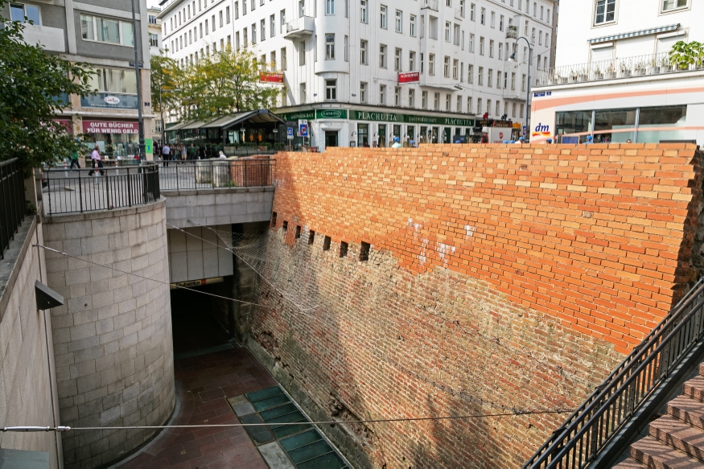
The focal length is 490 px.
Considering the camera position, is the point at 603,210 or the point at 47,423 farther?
the point at 47,423

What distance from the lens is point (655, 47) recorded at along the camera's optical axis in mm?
20906

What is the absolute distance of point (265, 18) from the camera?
38750 mm

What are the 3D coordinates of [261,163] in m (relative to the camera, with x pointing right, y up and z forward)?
(-2.92, 2.28, 15.84)

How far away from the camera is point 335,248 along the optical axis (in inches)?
466

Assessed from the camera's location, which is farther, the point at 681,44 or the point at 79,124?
the point at 79,124

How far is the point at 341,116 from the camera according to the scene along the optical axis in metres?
34.3

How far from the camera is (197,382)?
47.5 ft

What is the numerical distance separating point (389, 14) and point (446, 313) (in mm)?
32561

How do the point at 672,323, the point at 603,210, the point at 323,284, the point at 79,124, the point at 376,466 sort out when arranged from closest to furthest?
1. the point at 672,323
2. the point at 603,210
3. the point at 376,466
4. the point at 323,284
5. the point at 79,124

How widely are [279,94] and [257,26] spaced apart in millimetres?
6526

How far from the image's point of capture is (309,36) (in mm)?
34750

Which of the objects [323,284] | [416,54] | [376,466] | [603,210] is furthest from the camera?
[416,54]

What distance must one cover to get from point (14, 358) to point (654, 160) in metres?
7.42

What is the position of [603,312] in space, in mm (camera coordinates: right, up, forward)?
(3206, -997, 6297)

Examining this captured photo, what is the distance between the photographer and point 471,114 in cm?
4397

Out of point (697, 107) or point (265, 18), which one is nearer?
point (697, 107)

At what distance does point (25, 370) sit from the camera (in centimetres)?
583

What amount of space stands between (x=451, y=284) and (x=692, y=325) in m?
3.70

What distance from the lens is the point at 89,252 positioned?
10.0 metres

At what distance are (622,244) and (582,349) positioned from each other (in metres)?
1.47

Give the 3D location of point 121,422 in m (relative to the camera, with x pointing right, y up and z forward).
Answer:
(-5.14, -4.19, 10.97)

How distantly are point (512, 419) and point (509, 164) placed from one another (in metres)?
3.80
